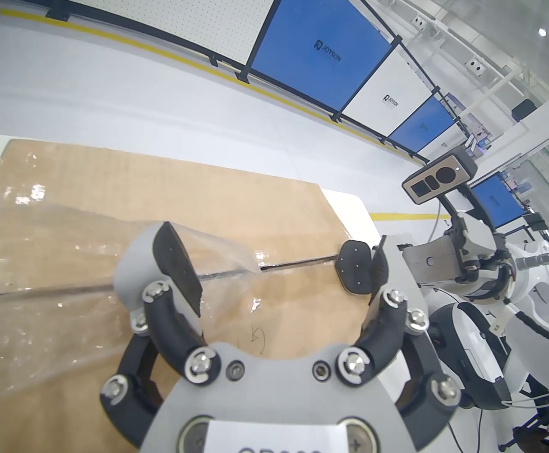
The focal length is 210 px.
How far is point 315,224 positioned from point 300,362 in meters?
0.198

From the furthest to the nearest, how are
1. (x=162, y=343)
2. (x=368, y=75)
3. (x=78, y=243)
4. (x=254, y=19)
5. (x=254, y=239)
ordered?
1. (x=368, y=75)
2. (x=254, y=19)
3. (x=254, y=239)
4. (x=78, y=243)
5. (x=162, y=343)

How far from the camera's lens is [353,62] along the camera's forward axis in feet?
6.907

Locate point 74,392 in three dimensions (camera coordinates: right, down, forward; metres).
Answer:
(-0.099, 0.080, 0.089)

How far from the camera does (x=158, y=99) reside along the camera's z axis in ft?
4.245

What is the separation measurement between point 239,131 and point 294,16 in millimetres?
1133

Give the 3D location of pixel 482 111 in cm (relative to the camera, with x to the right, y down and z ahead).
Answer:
(446.4, -252.8, 407.0)

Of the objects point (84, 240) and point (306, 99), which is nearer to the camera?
point (84, 240)

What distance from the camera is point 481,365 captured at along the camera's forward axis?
1.140 meters

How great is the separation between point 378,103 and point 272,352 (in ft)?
10.863

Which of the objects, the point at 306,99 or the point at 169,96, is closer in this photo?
the point at 169,96

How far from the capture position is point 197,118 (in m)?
1.397

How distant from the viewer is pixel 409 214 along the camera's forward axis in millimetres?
2565

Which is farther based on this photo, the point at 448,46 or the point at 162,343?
the point at 448,46

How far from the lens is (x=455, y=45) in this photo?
149.91 inches

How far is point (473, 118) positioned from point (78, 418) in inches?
249.88

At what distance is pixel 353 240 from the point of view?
0.771ft

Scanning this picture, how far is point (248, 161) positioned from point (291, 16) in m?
1.371

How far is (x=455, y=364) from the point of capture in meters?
1.236

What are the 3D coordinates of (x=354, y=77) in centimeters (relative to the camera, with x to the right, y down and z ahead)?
(86.9, -171.2, 227.7)

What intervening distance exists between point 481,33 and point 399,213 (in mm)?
4919

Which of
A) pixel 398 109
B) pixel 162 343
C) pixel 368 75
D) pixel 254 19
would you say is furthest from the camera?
pixel 398 109

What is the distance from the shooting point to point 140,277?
81mm
